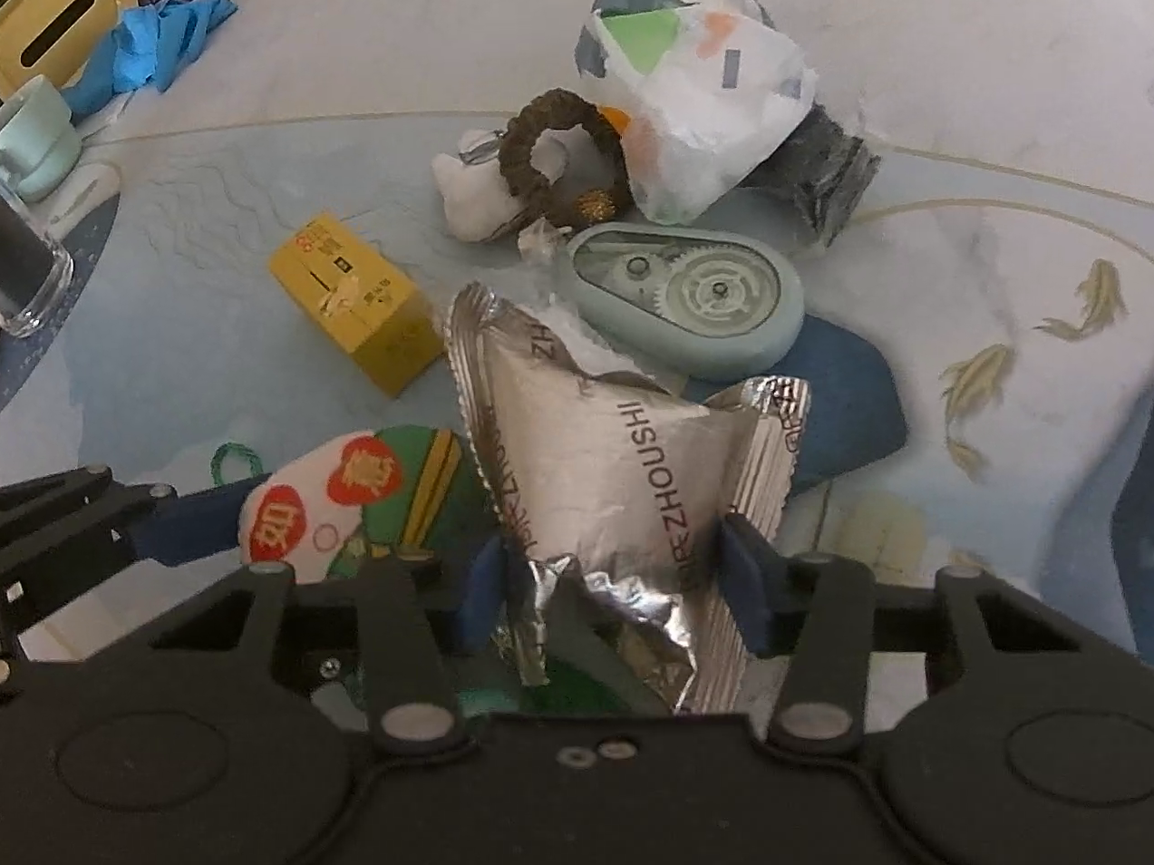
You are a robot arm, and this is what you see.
Of the matt cardboard box located at 344,286 and the foil packet located at 611,478, the shallower in depth is the foil packet.
The estimated width of the matt cardboard box located at 344,286 is 3.1 centimeters.
